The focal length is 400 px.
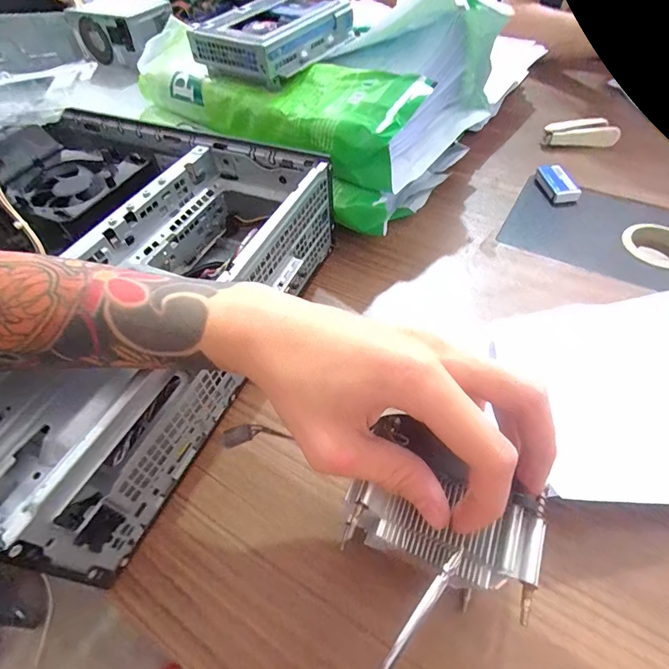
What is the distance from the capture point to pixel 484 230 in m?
0.44

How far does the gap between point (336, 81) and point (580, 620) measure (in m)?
0.49

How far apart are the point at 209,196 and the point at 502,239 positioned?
1.012 feet

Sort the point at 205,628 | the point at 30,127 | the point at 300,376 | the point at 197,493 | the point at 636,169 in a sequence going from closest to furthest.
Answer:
the point at 300,376 → the point at 205,628 → the point at 197,493 → the point at 30,127 → the point at 636,169

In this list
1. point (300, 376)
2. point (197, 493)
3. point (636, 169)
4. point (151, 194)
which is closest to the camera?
point (300, 376)

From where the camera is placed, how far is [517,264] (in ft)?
1.33

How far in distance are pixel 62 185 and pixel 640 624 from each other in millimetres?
571

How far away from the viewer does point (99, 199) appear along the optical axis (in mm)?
375

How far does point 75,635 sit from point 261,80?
1.20 metres

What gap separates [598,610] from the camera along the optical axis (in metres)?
0.23

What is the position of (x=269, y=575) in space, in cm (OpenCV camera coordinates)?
(-3.9, 14.7, 24.4)

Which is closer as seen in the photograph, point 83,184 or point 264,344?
point 264,344

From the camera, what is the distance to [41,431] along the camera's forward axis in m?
0.23

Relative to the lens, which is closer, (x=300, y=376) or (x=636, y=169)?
(x=300, y=376)

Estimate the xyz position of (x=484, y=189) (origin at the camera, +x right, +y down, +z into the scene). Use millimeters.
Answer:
(187, -181, 498)

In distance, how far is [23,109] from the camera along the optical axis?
43.7 centimetres

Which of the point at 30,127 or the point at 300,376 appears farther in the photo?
the point at 30,127

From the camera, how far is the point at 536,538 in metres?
0.18

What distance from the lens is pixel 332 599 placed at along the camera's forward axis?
0.23 meters

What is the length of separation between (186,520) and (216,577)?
0.04m

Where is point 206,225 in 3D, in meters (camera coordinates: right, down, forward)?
(-0.125, -0.107, 0.390)

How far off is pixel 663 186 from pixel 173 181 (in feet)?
1.90

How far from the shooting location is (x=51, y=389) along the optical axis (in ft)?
0.81
